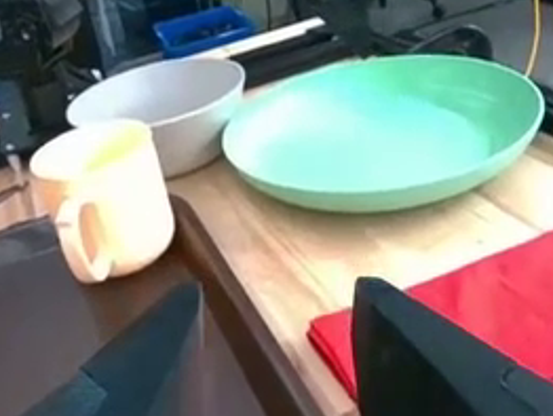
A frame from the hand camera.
Which way should the beige cup slide to reach the nearer side edge of the photo, left or right?
Answer:
left
Which direction, right or left, would you tug the beige cup to get it farther from the middle of the image?
Answer:
left
